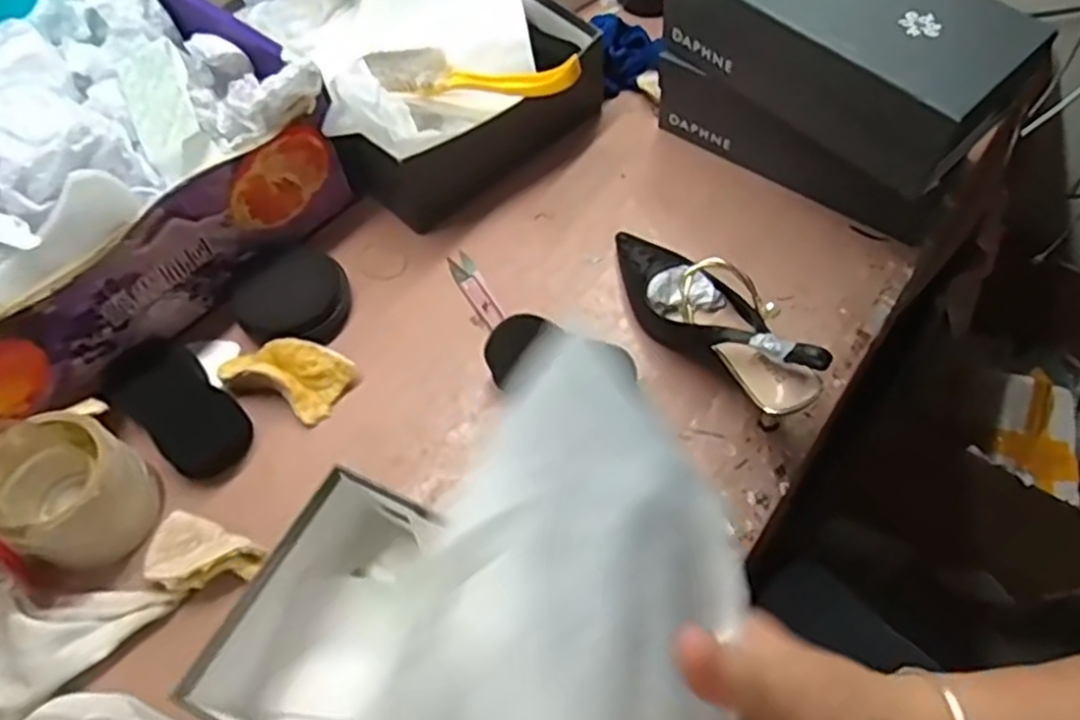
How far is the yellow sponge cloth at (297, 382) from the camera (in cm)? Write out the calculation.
Edge pixels: (222, 363), (330, 415)
True size parallel to the image plane ≈ 9.8 cm
Size in the image = sqrt((330 - 222)^2 + (415 - 363)^2) = 120 px
Focal length ≈ 760 px
Distance = focal length * true size / size in the image = 760 * 9.8 / 120 = 62.1 cm
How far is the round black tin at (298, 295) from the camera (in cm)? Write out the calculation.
Edge pixels: (228, 303), (352, 303)
True size parallel to the image plane ≈ 10.7 cm
Size in the image = 352 - 228 = 124 px
Distance = focal length * true size / size in the image = 760 * 10.7 / 124 = 65.6 cm
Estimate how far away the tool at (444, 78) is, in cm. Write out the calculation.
Edge pixels: (369, 70), (580, 75)
True size parallel to the image plane ≈ 19.5 cm
Size in the image = sqrt((580 - 369)^2 + (75 - 70)^2) = 211 px
Distance = focal length * true size / size in the image = 760 * 19.5 / 211 = 70.2 cm
